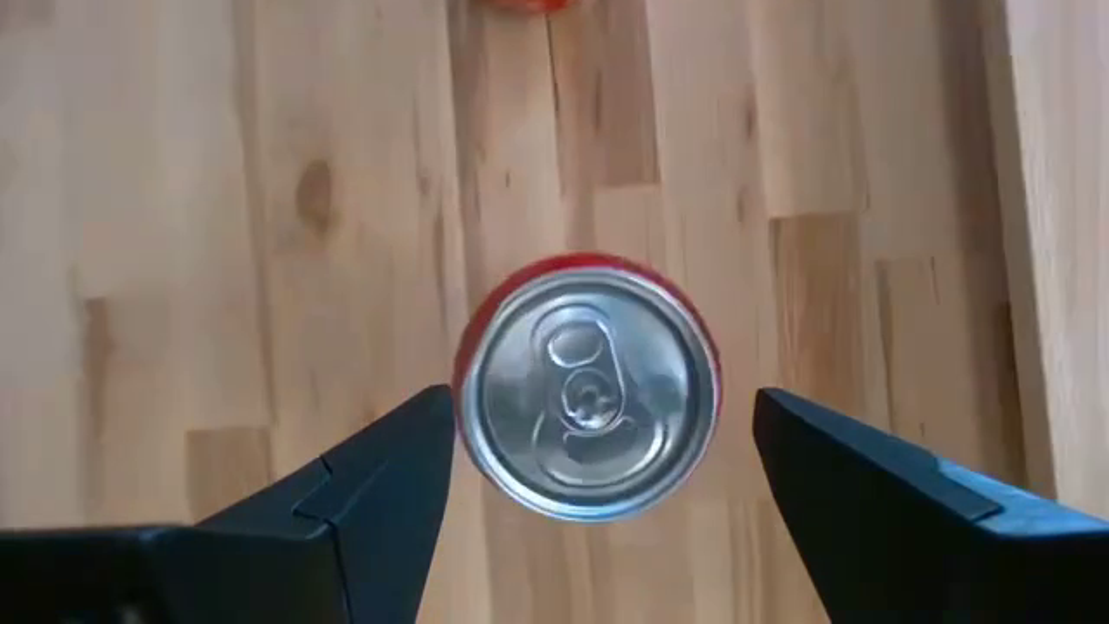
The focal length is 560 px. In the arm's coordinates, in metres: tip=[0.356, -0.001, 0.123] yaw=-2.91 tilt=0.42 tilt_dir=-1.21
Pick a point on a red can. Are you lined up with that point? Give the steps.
Red can: pixel (586, 390)
Spot straight below the gripper: (617, 404)
Error right in the image ≈ -0.006 m
Error up in the image ≈ 0.004 m
Image right, in the arm's axes = (cos(yaw), sin(yaw)) = (cos(-2.91), sin(-2.91)) = (-0.973, -0.230)
Image up, in the arm's axes = (-sin(yaw), cos(yaw)) = (0.230, -0.973)
Move = error right × image right + error up × image up = -0.006 × (-0.973, -0.230) + 0.004 × (0.230, -0.973) = (0.007, -0.003) m
New position = tip + move = (0.356, -0.001) + (0.007, -0.003) = (0.363, -0.004) m
Length of the move = √(0.007² + (-0.003)²) = 0.008 m
Lined up (within 0.02 m)? 0.008 < 0.02, so yes
